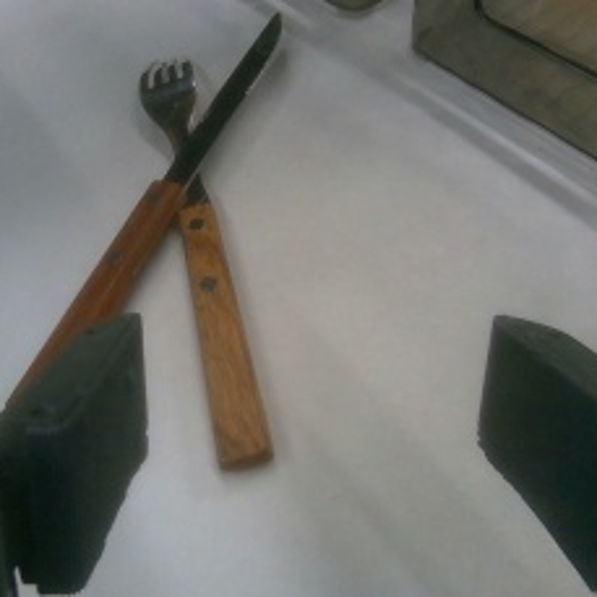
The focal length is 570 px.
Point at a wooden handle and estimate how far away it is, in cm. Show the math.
Position in the image: (241, 436)
Endpoints: (200, 338), (244, 331)
Apparent size = √((244 - 200)² + (338 - 331)²) = 45 px
Actual size ≈ 1.4 cm
Distance = focal length × actual size / apparent size = 570 × 1.4 / 45 = 17.7 cm
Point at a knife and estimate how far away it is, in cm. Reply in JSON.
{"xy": [110, 280], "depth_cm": 19.2}
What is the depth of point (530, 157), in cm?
21.3
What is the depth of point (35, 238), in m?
0.226
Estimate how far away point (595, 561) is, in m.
0.074
